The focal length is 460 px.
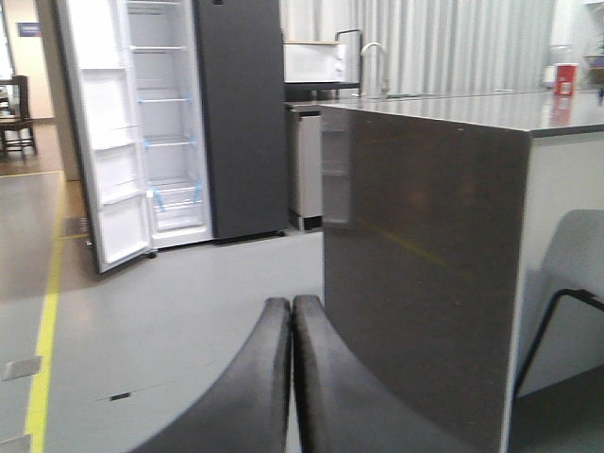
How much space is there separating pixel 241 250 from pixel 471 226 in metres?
1.930

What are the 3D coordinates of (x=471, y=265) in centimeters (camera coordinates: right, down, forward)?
(38.5, 12.7, 100.2)

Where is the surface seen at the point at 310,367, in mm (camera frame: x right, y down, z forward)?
(4, 29, 84)

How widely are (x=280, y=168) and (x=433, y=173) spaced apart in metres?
1.900

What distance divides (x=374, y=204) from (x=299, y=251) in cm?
147.6

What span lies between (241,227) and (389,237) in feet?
5.699

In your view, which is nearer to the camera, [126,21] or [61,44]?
[61,44]

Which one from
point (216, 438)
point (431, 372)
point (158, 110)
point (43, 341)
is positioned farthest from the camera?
point (158, 110)

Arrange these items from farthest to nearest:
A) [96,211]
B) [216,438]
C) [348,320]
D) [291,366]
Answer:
1. [96,211]
2. [348,320]
3. [291,366]
4. [216,438]

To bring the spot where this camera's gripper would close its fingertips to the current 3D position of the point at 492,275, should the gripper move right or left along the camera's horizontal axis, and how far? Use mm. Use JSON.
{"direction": "right", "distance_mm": 409}

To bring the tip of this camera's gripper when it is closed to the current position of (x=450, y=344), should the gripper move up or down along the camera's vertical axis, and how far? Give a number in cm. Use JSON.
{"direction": "down", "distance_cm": 29.5}

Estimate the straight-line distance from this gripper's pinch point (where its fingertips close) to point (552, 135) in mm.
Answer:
860

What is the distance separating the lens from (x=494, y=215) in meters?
0.927

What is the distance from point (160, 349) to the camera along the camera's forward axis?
1.813m

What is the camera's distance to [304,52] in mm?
3327

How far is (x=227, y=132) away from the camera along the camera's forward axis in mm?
2717

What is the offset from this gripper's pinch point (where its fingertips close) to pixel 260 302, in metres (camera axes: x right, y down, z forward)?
(-0.139, 0.413, 2.028)

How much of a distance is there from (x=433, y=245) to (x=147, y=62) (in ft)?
8.089

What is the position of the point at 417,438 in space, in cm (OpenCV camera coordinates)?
(1.7, 3.0, 6.2)

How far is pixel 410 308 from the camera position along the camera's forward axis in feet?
4.014

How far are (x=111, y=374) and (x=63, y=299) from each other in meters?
0.740

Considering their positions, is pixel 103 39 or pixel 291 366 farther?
pixel 103 39

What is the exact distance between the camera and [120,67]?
7.661 feet

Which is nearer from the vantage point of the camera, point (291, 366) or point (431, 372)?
point (291, 366)

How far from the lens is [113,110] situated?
2368mm

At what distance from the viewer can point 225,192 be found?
2798 millimetres

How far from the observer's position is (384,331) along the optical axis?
4.444 ft
